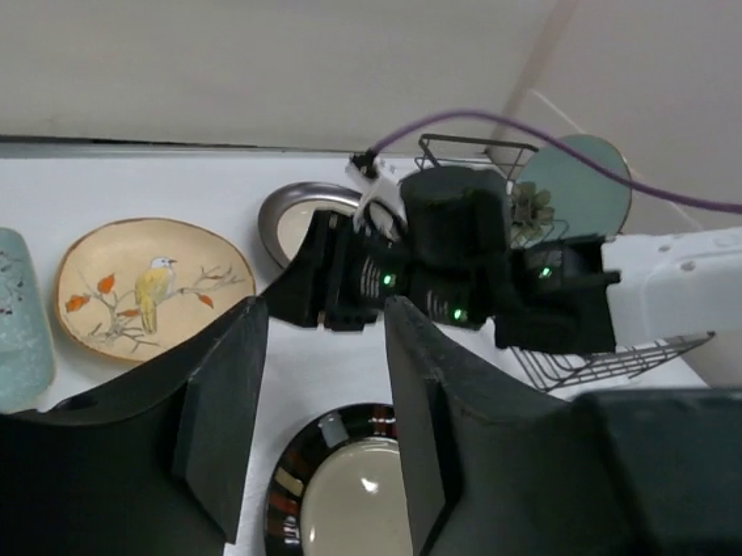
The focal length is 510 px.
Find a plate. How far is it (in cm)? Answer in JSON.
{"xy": [143, 283], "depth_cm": 53.8}
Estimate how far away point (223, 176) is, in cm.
72.4
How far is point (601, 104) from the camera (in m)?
0.878
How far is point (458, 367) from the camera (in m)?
0.090
